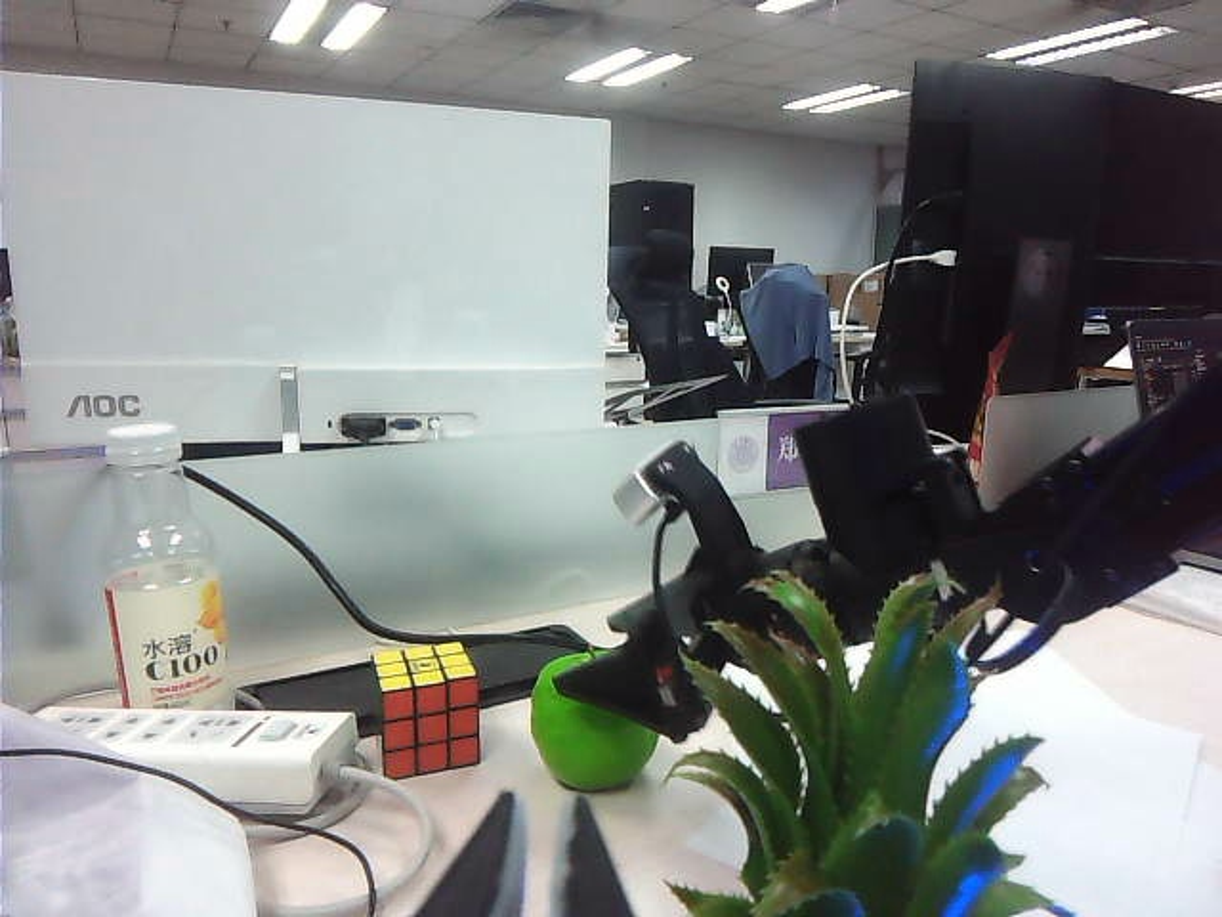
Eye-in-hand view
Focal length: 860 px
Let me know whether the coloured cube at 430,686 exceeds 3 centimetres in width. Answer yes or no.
Yes
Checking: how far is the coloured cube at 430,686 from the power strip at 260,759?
About 9.7 centimetres
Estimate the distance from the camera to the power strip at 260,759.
About 46.0 centimetres
